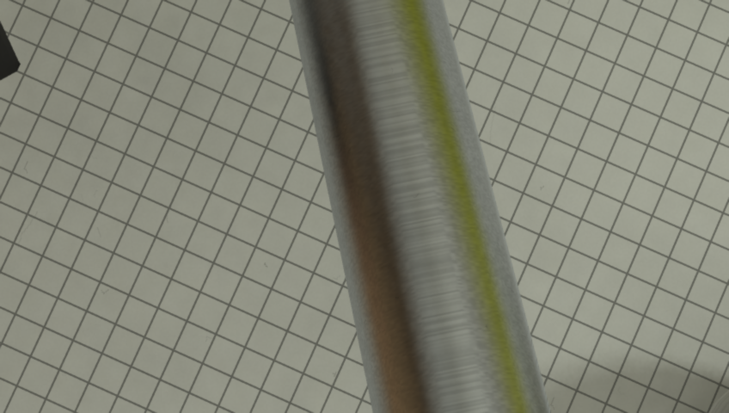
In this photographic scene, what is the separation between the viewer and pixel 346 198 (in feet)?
1.493

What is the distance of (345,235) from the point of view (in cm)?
45.3

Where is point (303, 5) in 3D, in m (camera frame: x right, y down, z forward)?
(-0.016, -0.053, 0.490)

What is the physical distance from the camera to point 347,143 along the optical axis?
1.506ft

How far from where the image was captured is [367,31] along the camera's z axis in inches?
18.56

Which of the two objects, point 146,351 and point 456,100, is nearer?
point 456,100

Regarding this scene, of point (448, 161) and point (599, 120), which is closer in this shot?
point (448, 161)

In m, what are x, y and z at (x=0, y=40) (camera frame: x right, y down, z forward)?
(-0.102, -0.047, 0.522)

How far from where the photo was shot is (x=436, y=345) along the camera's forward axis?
42.2 cm

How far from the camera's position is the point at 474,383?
0.416 m

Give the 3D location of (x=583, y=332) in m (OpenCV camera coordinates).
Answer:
(0.075, 0.043, 0.641)

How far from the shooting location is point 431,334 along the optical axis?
423 mm

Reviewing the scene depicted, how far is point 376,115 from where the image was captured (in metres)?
0.457

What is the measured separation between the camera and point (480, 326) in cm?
42.5

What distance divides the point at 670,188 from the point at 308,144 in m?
0.127

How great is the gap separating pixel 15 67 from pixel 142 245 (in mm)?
125

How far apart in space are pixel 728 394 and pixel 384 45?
0.199m

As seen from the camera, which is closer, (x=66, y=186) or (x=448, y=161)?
(x=448, y=161)

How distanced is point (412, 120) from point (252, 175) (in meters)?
0.198

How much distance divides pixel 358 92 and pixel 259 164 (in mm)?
188

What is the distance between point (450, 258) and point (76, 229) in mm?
243
